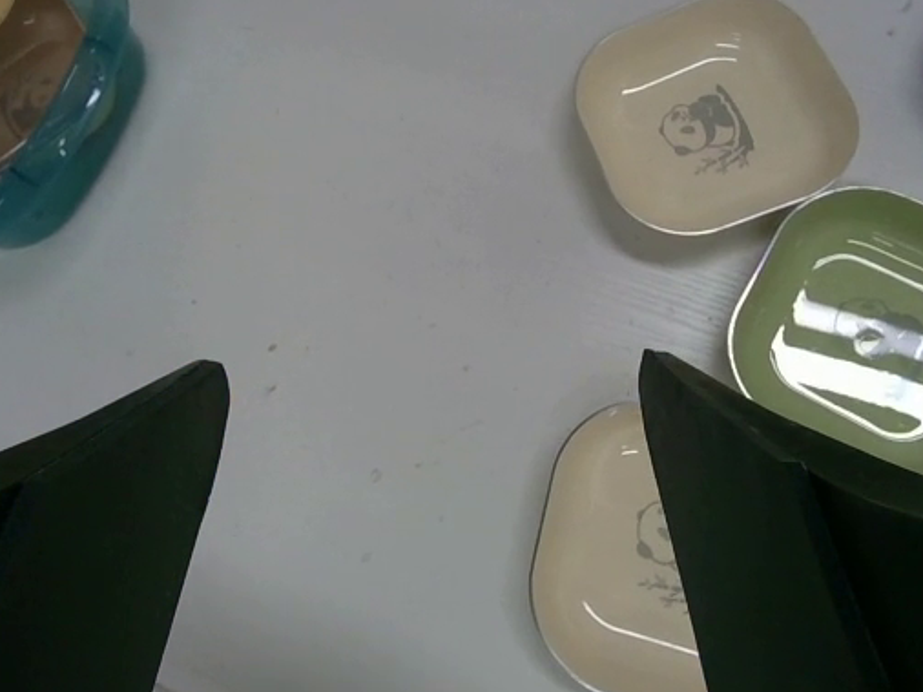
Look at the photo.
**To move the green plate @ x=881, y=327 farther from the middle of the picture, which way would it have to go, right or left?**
right

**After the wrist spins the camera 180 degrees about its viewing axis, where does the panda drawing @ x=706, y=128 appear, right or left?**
left

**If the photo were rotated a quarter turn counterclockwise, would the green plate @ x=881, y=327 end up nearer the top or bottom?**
top

